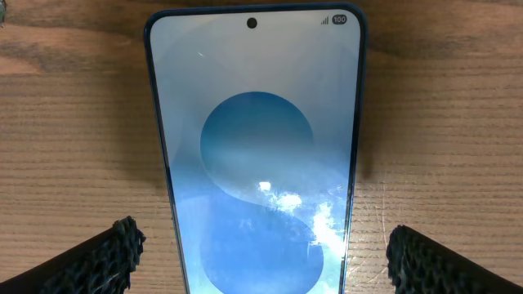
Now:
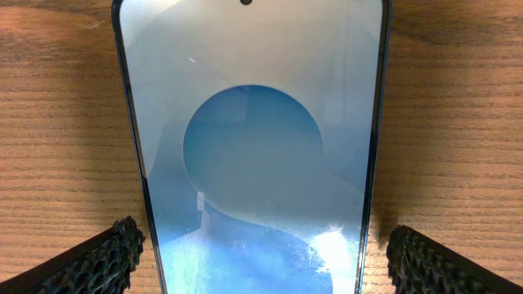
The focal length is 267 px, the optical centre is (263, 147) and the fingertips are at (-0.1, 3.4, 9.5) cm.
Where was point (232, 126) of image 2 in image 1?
[240, 124]
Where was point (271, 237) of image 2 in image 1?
[272, 216]
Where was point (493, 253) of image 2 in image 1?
[458, 230]
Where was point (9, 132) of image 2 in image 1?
[53, 130]
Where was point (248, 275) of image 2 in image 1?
[252, 249]
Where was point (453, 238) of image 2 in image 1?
[424, 217]
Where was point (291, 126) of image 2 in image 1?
[287, 125]
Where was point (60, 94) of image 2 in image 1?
[97, 99]
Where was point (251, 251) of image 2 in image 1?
[254, 227]
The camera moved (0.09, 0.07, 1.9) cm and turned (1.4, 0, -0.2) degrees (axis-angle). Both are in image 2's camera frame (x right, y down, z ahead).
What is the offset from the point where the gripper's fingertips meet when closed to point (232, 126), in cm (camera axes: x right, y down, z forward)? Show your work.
Match in image 1: (240, 124)
Lens distortion: small
Corrected for the turn = (240, 124) rotated by (-1.4, 0, 0.2) degrees = (240, 130)
Shift in x = 240 - 232 = 8 px, too small to triangulate
Estimated depth ≈ 8.3 cm
Right of the camera = (x - centre x) × depth / focal length = (232 - 263) × 8.3 / 267 = -1.0 cm
Down from the camera = (y - centre y) × depth / focal length = (126 - 147) × 8.3 / 267 = -0.7 cm
Offset = (right, down, depth) - fingertips = (-1.0, -0.7, 8.3) - (-0.1, 3.4, 9.5) = (-0.9, -4.1, -1.2) cm
Between the fingers? no
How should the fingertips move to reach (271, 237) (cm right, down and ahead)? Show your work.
Match in image 1: (272, 216)
Lens distortion: small
Corrected for the turn = (272, 216) rotated by (-1.4, 0, 0.2) degrees = (272, 223)
Shift in y = 223 - 237 = -14 px
Pixels from centre = 223 - 147 = 76 px
Depth = (focal length × move down - pixels from centre × move ahead) / shift = (267 × 0.07 - 76 × 1.9) / (-14) = (18.69 - 144.4) / (-14) = -125.71 / (-14) = 9.0 cm
Right of the camera = (x - centre x) × depth / focal length = (271 - 263) × 9.0 / 267 = 0.3 cm
Down from the camera = (y - centre y) × depth / focal length = (237 - 147) × 9.0 / 267 = 3.0 cm
Offset = (right, down, depth) - fingertips = (0.3, 3.0, 9.0) - (-0.1, 3.4, 9.5) = (0.4, -0.4, -0.5) cm
Between the fingers? yes
